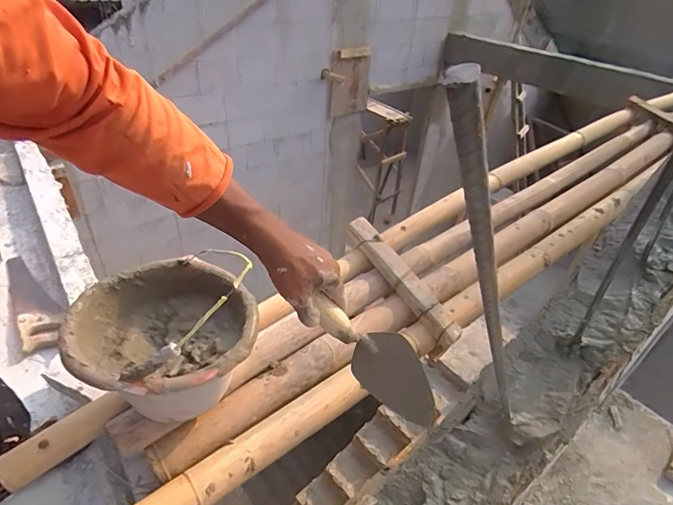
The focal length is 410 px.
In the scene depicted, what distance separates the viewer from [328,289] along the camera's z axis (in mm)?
479

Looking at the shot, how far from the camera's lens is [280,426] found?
77.5 cm

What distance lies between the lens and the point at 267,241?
16.33 inches

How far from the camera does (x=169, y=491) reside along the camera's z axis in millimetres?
681

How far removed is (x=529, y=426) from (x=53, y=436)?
79.1 cm

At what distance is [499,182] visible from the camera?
1.413 meters

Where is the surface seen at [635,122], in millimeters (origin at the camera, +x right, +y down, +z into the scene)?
(1443, -624, 1958)

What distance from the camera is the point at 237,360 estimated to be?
2.074ft

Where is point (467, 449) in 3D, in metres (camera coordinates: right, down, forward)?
(0.187, 0.282, 0.582)

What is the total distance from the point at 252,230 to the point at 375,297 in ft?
2.312

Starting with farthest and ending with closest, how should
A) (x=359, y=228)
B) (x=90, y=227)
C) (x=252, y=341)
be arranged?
(x=90, y=227), (x=359, y=228), (x=252, y=341)

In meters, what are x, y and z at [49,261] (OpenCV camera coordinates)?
(-0.985, 0.031, 1.395)

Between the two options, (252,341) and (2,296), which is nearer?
(252,341)

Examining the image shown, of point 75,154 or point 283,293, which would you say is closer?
point 75,154

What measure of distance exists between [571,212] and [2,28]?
4.825 ft

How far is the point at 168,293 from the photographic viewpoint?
30.71 inches

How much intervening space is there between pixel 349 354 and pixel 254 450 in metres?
0.271

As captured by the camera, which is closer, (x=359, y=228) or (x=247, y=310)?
(x=247, y=310)

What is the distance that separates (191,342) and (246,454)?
0.228 m

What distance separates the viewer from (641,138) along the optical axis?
1.846m

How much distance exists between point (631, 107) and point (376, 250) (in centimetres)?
185.5

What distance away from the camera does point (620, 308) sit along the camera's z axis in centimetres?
60.6

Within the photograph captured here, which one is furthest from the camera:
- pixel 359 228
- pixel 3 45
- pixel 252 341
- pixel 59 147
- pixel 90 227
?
pixel 90 227
